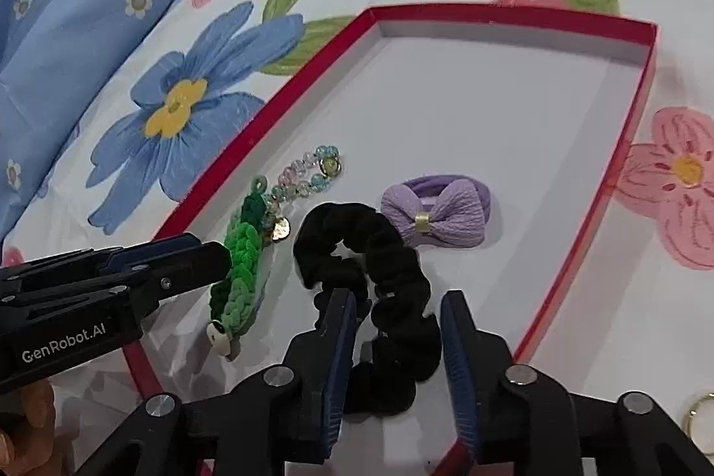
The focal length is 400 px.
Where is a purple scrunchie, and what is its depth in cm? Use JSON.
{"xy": [442, 207], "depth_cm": 16.2}
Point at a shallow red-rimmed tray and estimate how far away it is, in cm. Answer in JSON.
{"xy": [529, 103], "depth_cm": 19.6}
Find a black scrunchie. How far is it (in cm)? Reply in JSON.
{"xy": [407, 347], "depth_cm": 13.3}
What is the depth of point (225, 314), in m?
0.17
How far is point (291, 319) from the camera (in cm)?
17.8
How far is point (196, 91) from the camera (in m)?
0.34
